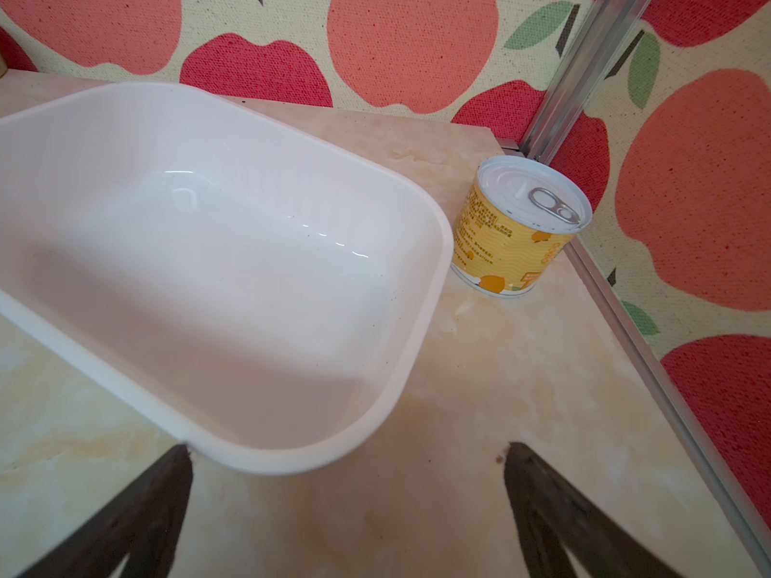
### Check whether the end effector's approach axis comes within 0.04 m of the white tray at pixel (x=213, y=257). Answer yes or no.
no

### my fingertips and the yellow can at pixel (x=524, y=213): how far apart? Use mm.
About 180 mm straight-line.

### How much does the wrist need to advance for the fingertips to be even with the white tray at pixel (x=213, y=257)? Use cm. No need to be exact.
Estimated 14 cm.

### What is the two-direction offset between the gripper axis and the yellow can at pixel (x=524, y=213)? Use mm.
Move 111 mm right and 31 mm up.

